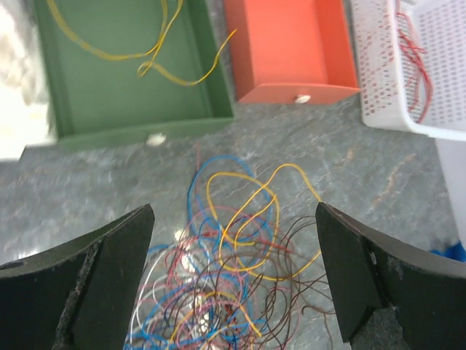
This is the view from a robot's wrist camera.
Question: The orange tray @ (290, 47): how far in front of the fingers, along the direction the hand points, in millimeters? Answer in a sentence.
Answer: Depth-wise, along the approach, the orange tray @ (290, 47) lies in front of the fingers by 374 millimeters.

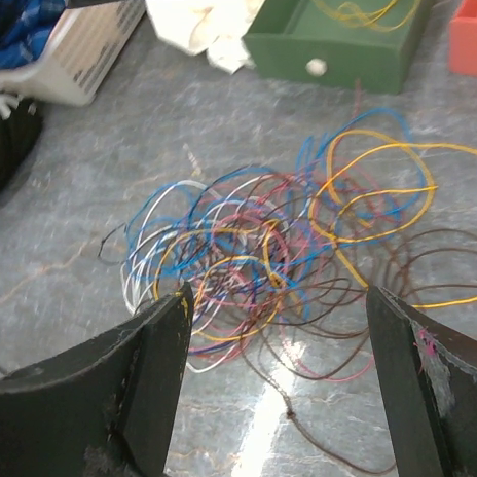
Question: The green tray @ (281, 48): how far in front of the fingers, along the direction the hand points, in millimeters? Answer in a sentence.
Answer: Depth-wise, along the approach, the green tray @ (281, 48) lies in front of the fingers by 374 millimeters.

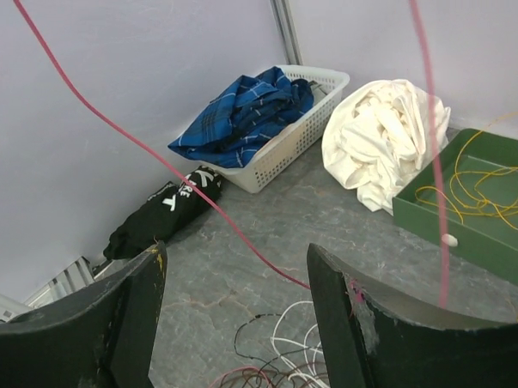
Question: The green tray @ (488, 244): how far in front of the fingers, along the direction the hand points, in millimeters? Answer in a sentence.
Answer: Depth-wise, along the approach, the green tray @ (488, 244) lies in front of the fingers by 152 millimeters.

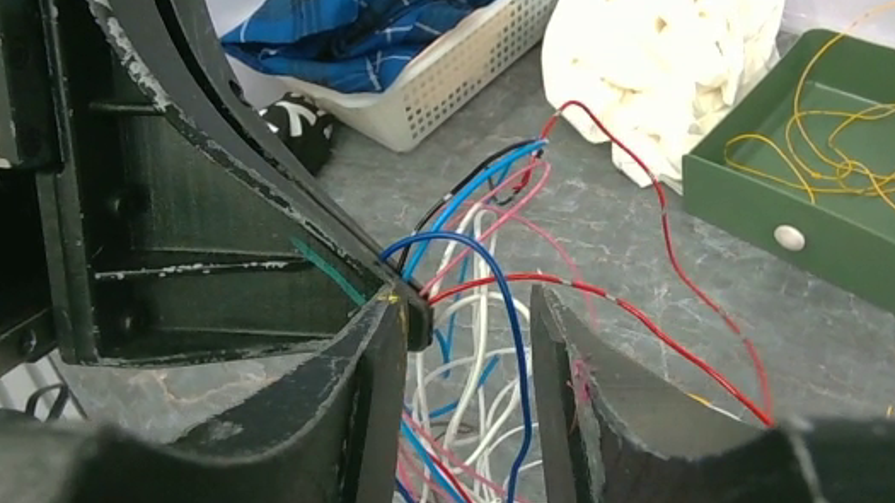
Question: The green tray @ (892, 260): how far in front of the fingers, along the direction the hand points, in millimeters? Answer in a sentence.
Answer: Depth-wise, along the approach, the green tray @ (892, 260) lies in front of the fingers by 168 millimeters.

